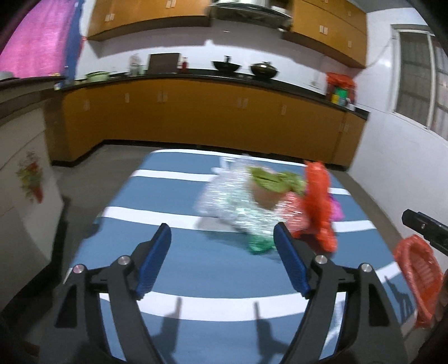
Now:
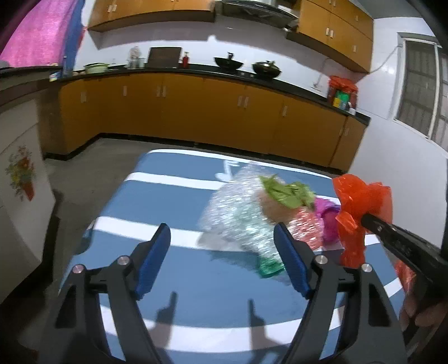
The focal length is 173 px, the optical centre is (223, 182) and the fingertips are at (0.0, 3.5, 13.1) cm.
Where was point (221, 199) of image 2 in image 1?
[214, 185]
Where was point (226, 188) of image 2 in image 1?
[219, 177]
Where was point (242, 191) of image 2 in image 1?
[233, 178]
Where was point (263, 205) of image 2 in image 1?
[253, 190]
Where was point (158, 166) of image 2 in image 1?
[160, 164]
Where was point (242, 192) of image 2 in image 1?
[233, 180]
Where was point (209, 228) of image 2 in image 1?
[204, 211]
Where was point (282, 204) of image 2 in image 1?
[268, 188]
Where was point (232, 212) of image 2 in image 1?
[224, 196]
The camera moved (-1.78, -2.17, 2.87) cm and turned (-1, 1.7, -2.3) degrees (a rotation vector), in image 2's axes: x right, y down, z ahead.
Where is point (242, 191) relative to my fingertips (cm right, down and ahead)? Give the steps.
In image 1: (233, 178)
Lens distortion: small
Without the rotation = (233, 178) rotated by (1, -1.7, 2.3) degrees = (228, 175)
Shift in y = 175 − 191 = -16 px
Pixels from centre = 175 − 182 = -7 px
Depth = (focal length × move down − pixels from centre × move ahead) ÷ shift = (173 × (-2.17) − (-7) × 2.87) ÷ (-16) = (-375.41 − (-20.09)) ÷ (-16) = -355.32 ÷ (-16) = 22.2 cm
Right of the camera = (x − centre x) × depth ÷ focal length = (242 − 223) × 22.2 ÷ 173 = 2.4 cm
Down from the camera = (y − centre y) × depth ÷ focal length = (191 − 182) × 22.2 ÷ 173 = 1.2 cm
From the fingertips = (right, down, depth) − fingertips = (2.4, 1.2, 22.2) − (0.0, 3.5, 13.1) = (2.4, -2.3, 9.1) cm
Would closing now pinch that exact spot? no
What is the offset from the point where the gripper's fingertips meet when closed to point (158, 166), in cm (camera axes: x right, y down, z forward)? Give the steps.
In image 1: (160, 164)
Lens distortion: small
Without the rotation = (160, 164) rotated by (1, -1.7, 2.3) degrees = (155, 158)
Shift in y = 158 − 166 = -8 px, too small to triangulate
Depth by eye ≈ 34.7 cm
Right of the camera ≈ -13.7 cm
Down from the camera ≈ -3.4 cm
From the fingertips = (right, down, depth) − fingertips = (-13.7, -3.4, 34.7) − (0.0, 3.5, 13.1) = (-13.7, -6.9, 21.6) cm
Would closing now pinch that exact spot? no
